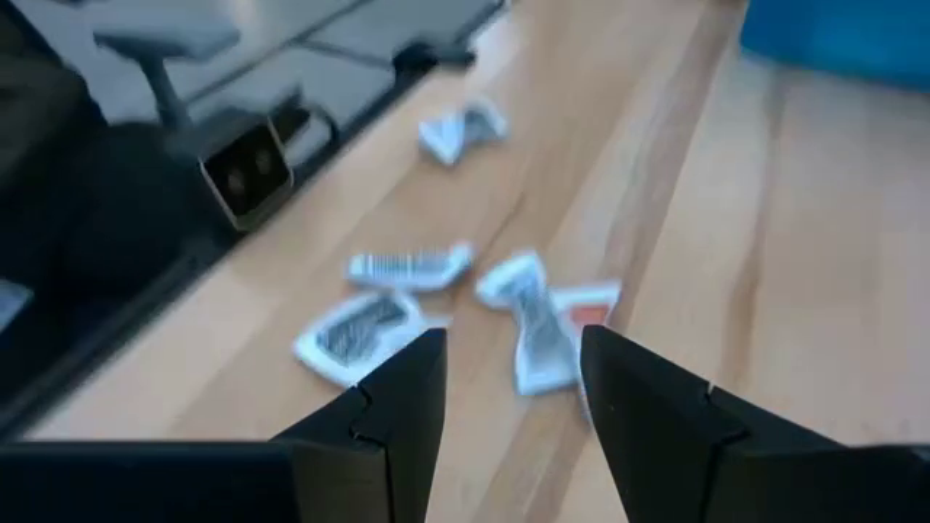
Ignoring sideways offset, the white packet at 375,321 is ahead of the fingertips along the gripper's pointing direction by 7.9 centimeters.
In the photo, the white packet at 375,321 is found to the left of the gripper.
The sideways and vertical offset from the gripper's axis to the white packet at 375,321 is 4.9 centimeters to the left and 3.6 centimeters down.
